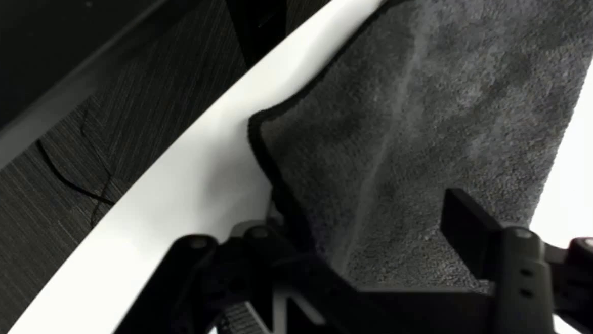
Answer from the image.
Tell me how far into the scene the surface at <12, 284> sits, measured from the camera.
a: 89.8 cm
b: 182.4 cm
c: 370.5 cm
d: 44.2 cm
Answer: a: 89.8 cm
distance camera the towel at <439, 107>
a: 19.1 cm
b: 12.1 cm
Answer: a: 19.1 cm
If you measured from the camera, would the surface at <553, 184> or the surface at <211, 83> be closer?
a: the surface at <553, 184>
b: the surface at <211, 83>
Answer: a: the surface at <553, 184>
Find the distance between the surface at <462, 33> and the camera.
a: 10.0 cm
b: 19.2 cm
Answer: b: 19.2 cm
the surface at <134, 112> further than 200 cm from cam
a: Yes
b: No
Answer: b: No
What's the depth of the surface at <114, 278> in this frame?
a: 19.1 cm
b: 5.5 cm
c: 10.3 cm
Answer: a: 19.1 cm
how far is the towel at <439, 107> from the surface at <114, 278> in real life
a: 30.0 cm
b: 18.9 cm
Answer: b: 18.9 cm
